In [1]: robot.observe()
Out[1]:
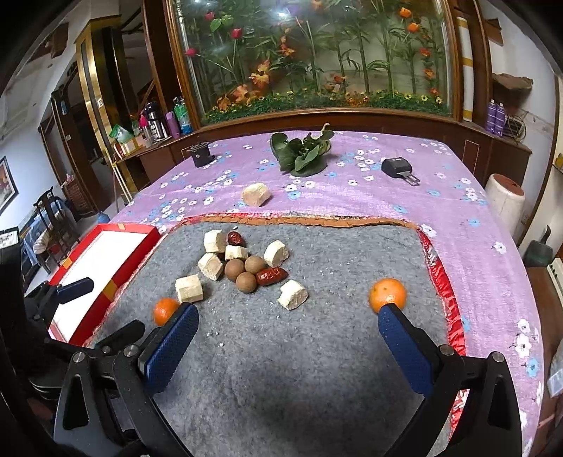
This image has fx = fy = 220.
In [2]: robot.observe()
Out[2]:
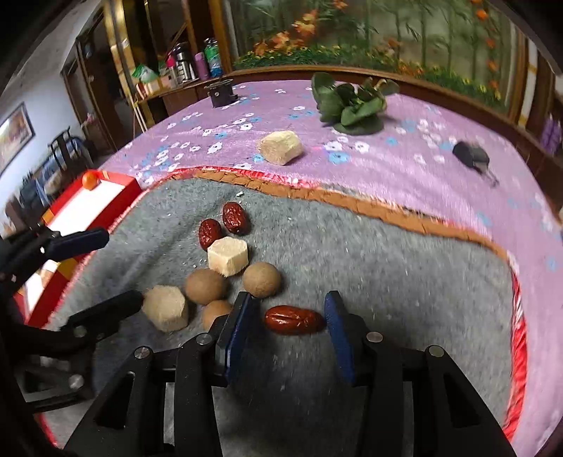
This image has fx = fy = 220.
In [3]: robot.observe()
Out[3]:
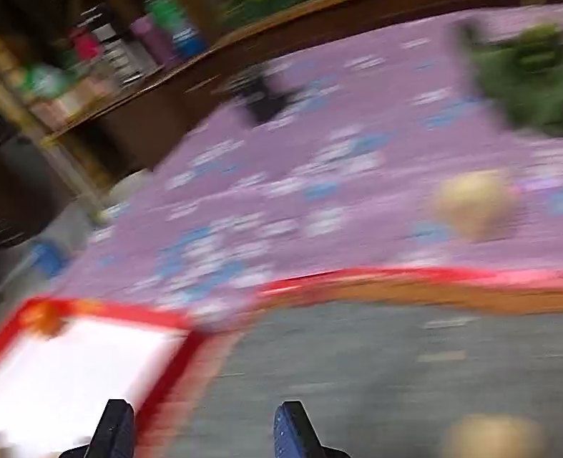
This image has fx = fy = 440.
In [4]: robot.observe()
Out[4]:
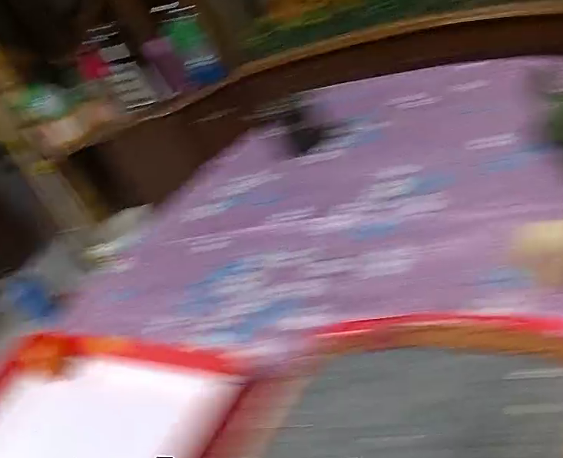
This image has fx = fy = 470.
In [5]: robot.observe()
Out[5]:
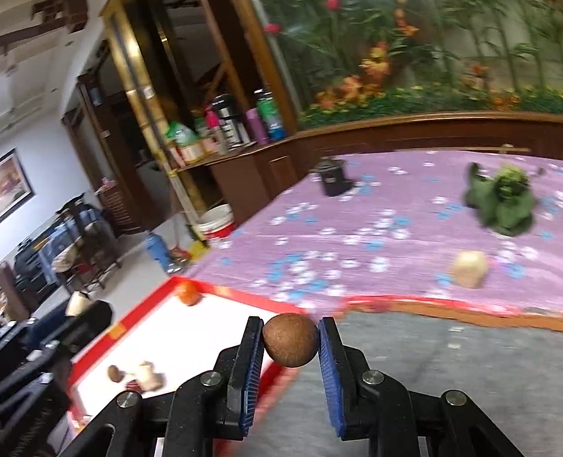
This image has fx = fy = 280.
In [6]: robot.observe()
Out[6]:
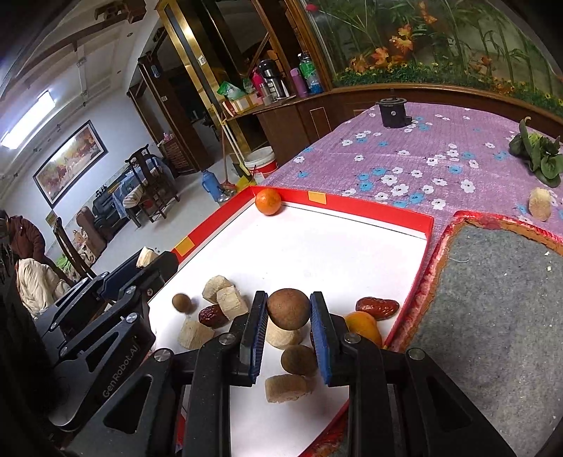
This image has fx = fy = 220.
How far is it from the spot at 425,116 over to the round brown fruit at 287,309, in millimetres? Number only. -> 559
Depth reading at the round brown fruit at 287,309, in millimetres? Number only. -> 102
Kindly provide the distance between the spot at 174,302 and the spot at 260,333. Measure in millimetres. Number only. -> 147
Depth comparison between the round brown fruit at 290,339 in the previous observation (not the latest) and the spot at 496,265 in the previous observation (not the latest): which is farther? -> spot at 496,265 in the previous observation (not the latest)
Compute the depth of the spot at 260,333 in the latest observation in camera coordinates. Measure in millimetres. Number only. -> 85
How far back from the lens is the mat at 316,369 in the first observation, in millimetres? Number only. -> 152
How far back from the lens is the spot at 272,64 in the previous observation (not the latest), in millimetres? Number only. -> 1349
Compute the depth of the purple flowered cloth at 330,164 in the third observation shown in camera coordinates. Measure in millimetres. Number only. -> 378
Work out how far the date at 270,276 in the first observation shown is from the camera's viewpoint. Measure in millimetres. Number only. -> 217
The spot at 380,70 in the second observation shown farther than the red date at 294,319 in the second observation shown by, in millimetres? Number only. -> 691
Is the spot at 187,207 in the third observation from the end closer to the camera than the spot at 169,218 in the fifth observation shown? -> Yes
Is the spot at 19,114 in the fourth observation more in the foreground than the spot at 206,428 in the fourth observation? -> No
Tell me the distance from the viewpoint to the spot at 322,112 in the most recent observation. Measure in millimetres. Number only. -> 1254
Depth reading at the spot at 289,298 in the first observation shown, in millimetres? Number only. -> 187
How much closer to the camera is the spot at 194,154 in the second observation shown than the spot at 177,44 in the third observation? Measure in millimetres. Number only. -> 1196
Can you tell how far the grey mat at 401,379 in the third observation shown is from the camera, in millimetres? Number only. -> 185
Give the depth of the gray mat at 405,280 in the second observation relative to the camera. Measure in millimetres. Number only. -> 125
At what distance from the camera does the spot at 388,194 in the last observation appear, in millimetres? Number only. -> 241
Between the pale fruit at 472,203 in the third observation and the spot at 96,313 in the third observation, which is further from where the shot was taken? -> spot at 96,313 in the third observation
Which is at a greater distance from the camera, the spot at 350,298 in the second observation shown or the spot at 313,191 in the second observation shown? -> spot at 313,191 in the second observation shown
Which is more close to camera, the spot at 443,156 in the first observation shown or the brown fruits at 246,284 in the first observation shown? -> brown fruits at 246,284 in the first observation shown
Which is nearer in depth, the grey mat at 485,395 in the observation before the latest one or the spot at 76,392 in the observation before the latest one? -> grey mat at 485,395 in the observation before the latest one
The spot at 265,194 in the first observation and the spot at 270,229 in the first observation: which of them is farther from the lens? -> spot at 265,194 in the first observation
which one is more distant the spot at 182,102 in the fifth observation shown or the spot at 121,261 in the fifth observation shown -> spot at 121,261 in the fifth observation shown
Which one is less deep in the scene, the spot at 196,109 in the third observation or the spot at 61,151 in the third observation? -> spot at 196,109 in the third observation
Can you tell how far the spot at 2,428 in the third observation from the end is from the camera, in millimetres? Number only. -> 307
